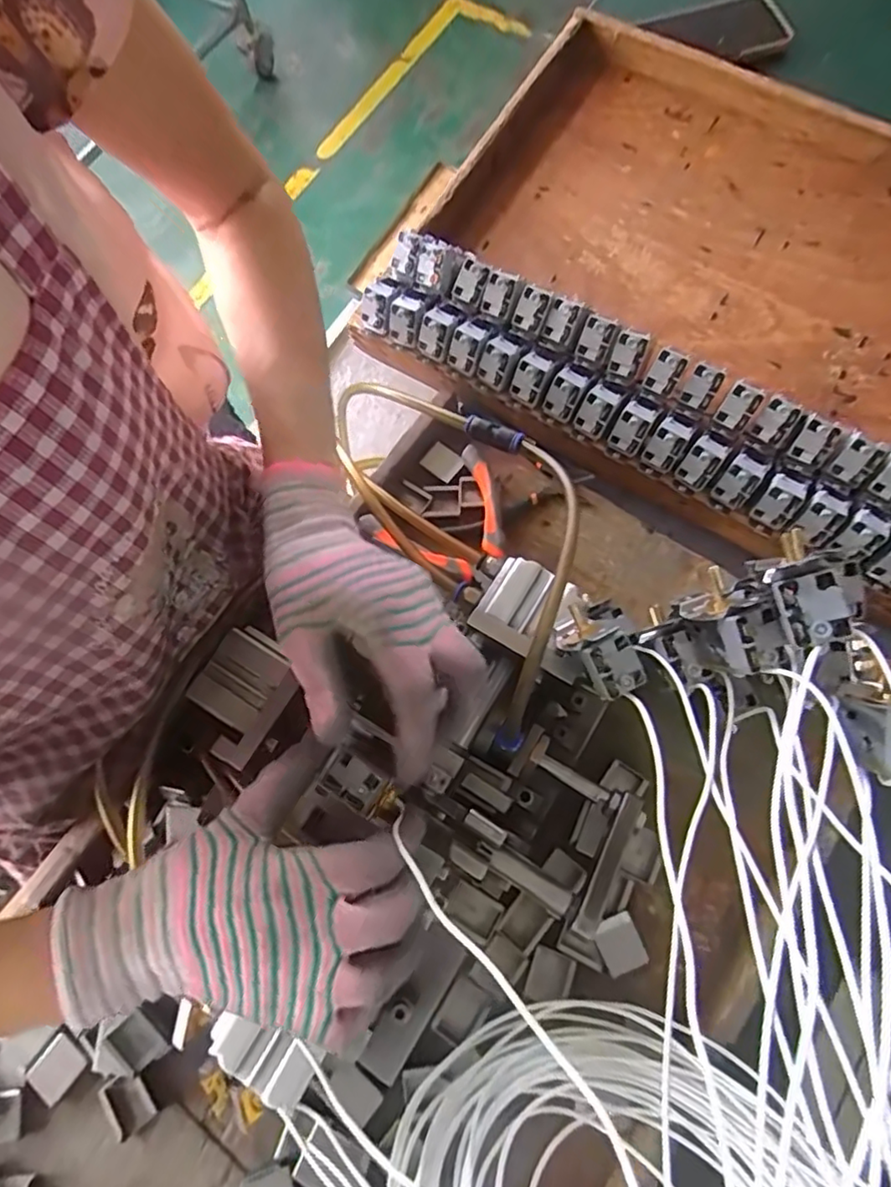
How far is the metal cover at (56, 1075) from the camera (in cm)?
37.8
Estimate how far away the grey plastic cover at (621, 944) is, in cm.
37.5
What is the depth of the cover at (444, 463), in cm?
48.9
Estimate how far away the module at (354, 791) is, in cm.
32.1
